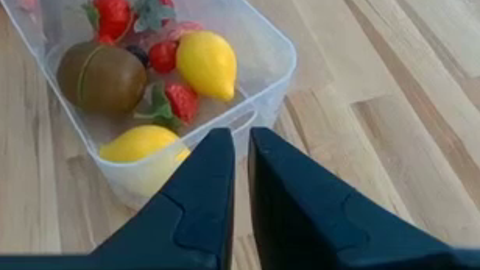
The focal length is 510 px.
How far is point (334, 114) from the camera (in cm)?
38.1
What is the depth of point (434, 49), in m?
0.42
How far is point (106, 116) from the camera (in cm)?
35.9
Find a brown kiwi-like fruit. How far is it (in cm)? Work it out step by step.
Pixel: (103, 77)
Endpoints: (60, 65), (144, 93)
Apparent span = sqrt((144 - 60)^2 + (93 - 65)^2) = 89 px
Physical span: about 6.7 cm
Depth = focal length * physical span / apparent span = 510 * 6.7 / 89 = 38.4 cm
